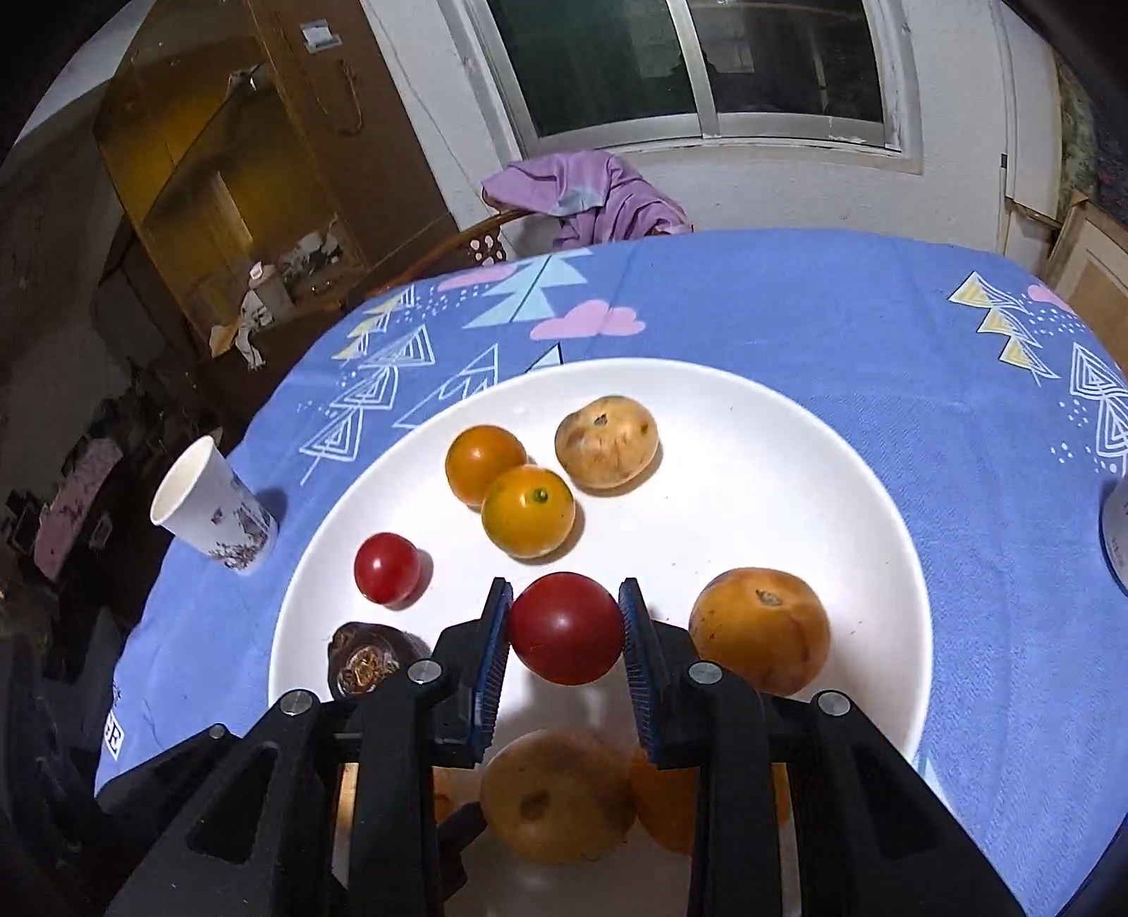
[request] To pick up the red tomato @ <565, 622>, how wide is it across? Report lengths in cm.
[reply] My estimate is 3.0 cm.
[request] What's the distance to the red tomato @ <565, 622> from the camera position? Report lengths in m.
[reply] I'd estimate 0.100 m.
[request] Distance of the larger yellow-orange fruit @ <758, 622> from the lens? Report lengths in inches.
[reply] 4.1 in.
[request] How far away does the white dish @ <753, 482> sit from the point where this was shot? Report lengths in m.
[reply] It's 0.168 m away.
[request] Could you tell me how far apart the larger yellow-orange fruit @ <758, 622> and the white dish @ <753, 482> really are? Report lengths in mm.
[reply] Close to 79 mm.
